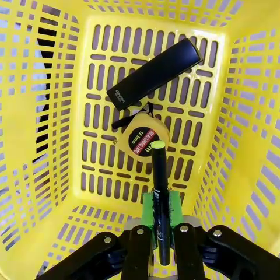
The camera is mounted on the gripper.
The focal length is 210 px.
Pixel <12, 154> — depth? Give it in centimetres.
Estimated at 18.1cm.

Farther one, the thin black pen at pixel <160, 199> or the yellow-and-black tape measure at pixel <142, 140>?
It's the yellow-and-black tape measure.

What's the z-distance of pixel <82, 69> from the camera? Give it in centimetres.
The camera is 26.6cm from pixel <82, 69>.

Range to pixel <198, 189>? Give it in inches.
Somewhere near 11.4in.

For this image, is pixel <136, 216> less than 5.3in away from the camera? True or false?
False

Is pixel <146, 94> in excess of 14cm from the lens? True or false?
True

